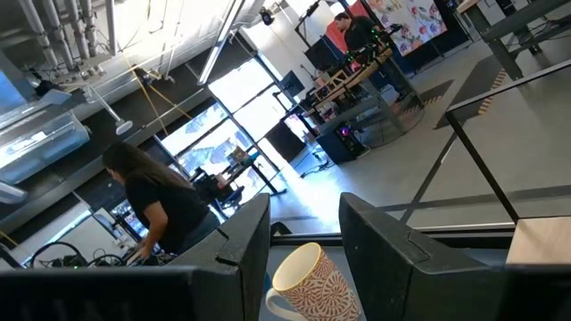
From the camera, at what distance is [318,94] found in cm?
345.0

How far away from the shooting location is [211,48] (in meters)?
4.455

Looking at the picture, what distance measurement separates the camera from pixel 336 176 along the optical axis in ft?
10.391

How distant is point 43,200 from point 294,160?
3368 mm

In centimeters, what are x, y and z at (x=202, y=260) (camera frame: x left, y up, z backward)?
(1.7, -2.1, -6.0)

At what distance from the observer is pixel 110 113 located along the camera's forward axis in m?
4.024

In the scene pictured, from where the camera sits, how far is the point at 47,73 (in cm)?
281.5

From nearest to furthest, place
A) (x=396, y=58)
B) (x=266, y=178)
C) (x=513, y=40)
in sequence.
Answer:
(x=513, y=40) → (x=396, y=58) → (x=266, y=178)

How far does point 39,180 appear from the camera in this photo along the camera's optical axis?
3689 mm

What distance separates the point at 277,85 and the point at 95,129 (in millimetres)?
2646

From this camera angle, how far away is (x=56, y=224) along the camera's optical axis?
3667mm

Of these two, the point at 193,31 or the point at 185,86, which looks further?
the point at 185,86

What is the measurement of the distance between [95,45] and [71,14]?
1.653 ft

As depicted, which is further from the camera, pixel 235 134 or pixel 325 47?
pixel 235 134

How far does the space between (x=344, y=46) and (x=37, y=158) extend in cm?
395.8

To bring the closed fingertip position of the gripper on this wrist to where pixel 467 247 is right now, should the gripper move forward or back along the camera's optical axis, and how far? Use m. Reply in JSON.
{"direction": "forward", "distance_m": 0.251}

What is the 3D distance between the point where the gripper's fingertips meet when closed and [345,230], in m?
0.017

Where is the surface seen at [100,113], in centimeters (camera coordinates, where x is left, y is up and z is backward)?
(256.7, 66.3, -399.6)

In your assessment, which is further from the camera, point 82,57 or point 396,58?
point 396,58

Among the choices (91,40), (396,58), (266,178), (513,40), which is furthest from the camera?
(266,178)

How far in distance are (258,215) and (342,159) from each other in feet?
11.643

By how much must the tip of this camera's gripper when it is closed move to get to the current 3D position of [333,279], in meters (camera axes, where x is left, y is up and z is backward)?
(-0.051, -0.134, -0.265)

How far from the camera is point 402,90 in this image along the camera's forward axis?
3.433 meters

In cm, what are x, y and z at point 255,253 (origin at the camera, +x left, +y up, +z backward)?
(0.8, -2.4, -7.7)

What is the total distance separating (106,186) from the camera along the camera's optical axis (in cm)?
388.2

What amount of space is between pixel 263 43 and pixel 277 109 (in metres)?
1.011

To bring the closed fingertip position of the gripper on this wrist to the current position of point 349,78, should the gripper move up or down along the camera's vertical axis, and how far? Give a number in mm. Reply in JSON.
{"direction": "up", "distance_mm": 906}
